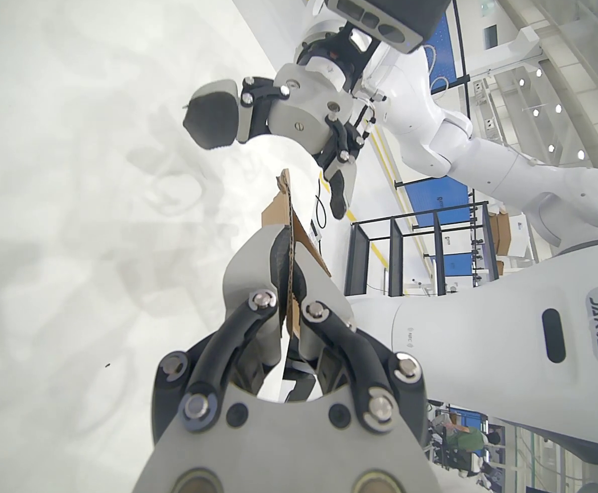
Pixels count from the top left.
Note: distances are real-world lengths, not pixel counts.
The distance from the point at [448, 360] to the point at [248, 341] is 0.477 m.
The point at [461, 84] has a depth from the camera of 2.617 m.
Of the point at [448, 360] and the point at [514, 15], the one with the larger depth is the point at [514, 15].
